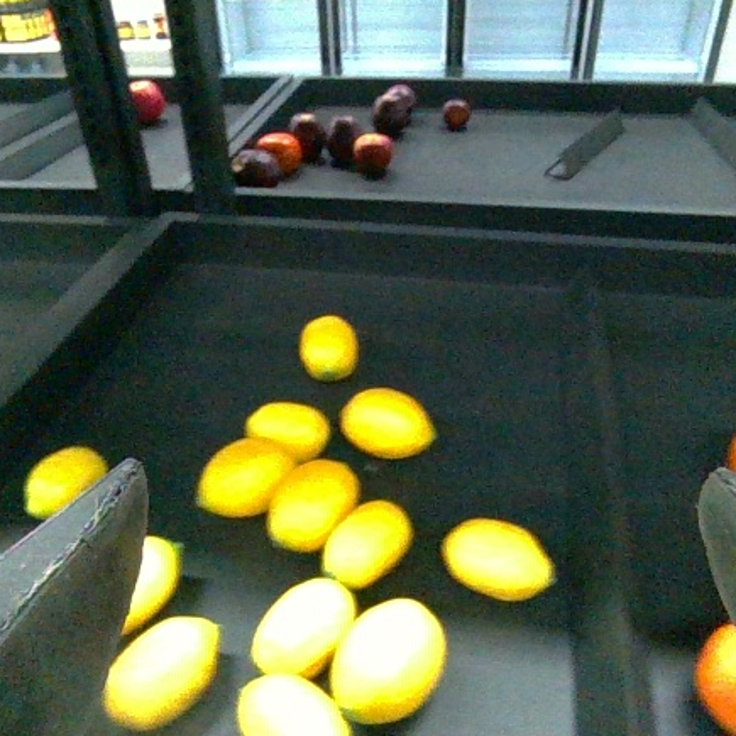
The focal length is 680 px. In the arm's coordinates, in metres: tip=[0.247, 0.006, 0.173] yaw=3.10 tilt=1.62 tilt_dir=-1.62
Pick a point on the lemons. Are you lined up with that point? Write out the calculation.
Lemons: pixel (386, 655)
Where the gripper would land if lowered straight down: below the image
Offset right in the image ≈ -0.006 m
Offset up in the image ≈ 0.210 m
Image right, in the arm's axes = (cos(yaw), sin(yaw)) = (cos(3.10), sin(3.10)) = (-0.999, 0.042)
Image up, in the arm's axes = (-sin(yaw), cos(yaw)) = (-0.042, -0.999)
Move = offset right × image right + offset up × image up = -0.006 × (-0.999, 0.042) + 0.210 × (-0.042, -0.999) = (-0.003, -0.210) m
Goal = tip + move = (0.247, 0.006) + (-0.003, -0.210) = (0.244, -0.204) m
Distance to move = √((-0.003)² + (-0.210)²) = 0.210 m
Lined up (within 0.02 m)? 0.210 ≥ 0.02, so no
